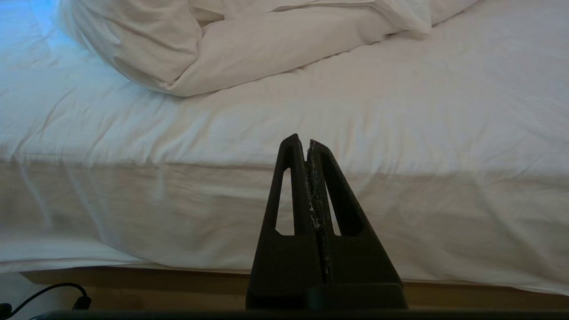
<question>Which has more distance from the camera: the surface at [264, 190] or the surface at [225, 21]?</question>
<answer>The surface at [225, 21]</answer>
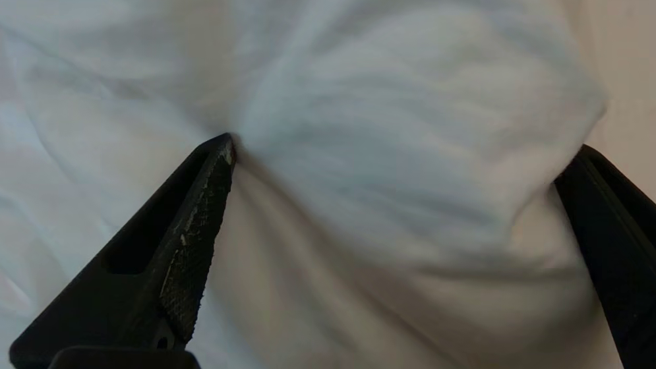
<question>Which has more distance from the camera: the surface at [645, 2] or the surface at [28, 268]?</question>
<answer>The surface at [645, 2]</answer>
